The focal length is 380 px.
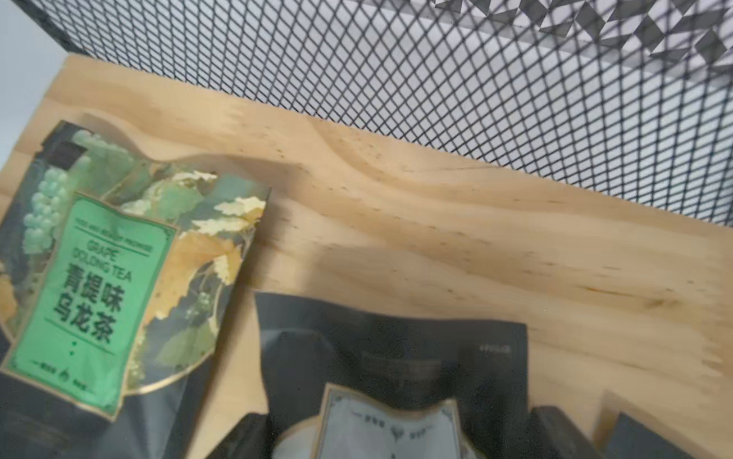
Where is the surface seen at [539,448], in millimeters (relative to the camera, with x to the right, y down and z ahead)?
(34, 40, 77)

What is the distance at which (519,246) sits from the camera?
117mm

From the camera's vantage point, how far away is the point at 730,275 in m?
0.112

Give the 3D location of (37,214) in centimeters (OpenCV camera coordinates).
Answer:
(-10.3, -0.5, 11.8)

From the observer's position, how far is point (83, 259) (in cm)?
11.2

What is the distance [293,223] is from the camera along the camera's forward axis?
12.1 cm

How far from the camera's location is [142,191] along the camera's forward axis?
11.6 cm

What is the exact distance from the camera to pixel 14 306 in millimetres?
114

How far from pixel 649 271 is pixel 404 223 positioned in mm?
73

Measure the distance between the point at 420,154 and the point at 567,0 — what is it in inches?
9.21

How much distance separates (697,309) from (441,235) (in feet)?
0.244

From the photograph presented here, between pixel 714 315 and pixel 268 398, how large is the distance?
0.125m

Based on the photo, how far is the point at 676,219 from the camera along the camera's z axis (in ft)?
0.383

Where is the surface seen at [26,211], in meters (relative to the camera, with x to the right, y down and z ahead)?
(-0.108, -0.006, 0.119)

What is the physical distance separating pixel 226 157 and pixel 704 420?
156mm

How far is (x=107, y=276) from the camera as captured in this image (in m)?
0.111

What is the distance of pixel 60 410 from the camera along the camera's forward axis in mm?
108

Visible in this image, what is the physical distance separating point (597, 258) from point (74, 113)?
7.14 inches
